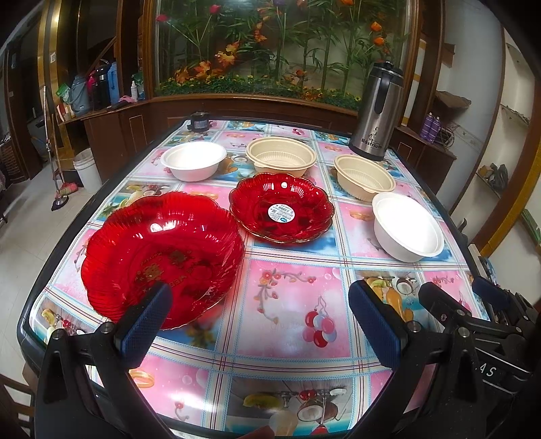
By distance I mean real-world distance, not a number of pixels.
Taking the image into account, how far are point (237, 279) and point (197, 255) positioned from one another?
62mm

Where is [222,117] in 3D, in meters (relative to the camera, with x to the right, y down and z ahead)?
(-0.134, -0.375, 0.673)

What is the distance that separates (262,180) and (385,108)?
42.4cm

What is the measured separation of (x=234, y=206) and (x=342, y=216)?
0.184 meters

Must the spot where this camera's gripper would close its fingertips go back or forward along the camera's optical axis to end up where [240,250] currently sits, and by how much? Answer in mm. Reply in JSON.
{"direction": "forward", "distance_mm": 95}

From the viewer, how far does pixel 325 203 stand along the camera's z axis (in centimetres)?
32.6

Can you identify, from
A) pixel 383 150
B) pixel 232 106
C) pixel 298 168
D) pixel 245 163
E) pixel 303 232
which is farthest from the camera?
pixel 232 106

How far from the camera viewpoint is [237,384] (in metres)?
0.153

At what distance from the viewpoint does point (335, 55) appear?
0.969 m

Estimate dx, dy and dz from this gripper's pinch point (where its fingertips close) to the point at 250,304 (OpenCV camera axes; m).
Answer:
(-0.011, 0.058, 0.091)

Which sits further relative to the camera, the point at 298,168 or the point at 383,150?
the point at 383,150

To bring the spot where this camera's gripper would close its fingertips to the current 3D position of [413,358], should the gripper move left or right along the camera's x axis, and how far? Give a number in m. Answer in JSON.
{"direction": "right", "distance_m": 0.054}

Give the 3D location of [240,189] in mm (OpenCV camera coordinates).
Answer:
(-32, -52, 335)

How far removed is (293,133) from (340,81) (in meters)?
0.933

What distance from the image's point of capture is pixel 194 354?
17.1cm

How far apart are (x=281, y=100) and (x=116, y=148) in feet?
4.084

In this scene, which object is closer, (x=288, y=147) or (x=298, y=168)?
(x=298, y=168)

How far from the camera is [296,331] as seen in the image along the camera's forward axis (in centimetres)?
20.0

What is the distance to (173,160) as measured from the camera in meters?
0.389

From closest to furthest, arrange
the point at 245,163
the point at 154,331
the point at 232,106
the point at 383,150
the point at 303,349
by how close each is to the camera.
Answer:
the point at 154,331 → the point at 303,349 → the point at 245,163 → the point at 383,150 → the point at 232,106

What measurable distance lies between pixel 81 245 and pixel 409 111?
77.46 inches

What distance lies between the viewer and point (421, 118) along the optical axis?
1074mm

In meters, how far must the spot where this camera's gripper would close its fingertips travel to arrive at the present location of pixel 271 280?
0.123

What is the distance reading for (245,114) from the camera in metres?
1.242

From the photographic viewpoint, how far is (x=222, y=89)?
1.154m

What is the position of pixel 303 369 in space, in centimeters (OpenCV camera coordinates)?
(4.4, 14.8, 16.7)
